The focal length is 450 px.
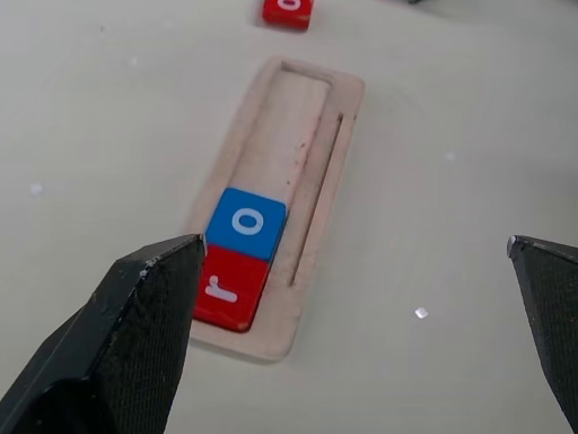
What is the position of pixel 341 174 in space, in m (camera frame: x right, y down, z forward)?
(0.028, -0.022, 0.232)

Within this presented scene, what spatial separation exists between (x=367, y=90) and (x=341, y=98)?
0.02 m

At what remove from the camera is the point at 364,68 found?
0.27 metres

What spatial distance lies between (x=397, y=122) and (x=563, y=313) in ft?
0.63

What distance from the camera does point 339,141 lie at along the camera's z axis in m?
0.24

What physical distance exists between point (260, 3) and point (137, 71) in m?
0.10

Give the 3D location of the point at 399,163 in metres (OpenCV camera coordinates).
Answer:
(0.060, -0.029, 0.240)

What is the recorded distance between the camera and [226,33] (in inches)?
10.80

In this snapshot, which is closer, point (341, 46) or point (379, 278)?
point (379, 278)

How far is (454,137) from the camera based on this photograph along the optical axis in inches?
9.98

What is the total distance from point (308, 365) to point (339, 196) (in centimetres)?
8.5

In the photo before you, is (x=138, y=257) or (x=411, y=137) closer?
(x=138, y=257)

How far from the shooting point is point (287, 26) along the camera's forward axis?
283 millimetres

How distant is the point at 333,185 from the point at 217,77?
0.311 ft

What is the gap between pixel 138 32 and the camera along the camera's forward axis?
0.877ft

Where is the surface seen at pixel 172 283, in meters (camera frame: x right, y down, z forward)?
(-0.021, 0.012, 0.083)

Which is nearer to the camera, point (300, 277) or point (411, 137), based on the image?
point (300, 277)

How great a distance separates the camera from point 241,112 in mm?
243

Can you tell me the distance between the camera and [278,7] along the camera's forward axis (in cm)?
27.8

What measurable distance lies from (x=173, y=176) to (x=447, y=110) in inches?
6.46

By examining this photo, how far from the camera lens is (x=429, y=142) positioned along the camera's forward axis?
25.0 cm

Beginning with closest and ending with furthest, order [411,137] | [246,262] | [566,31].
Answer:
[246,262], [411,137], [566,31]

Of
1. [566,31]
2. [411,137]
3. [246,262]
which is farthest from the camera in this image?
[566,31]
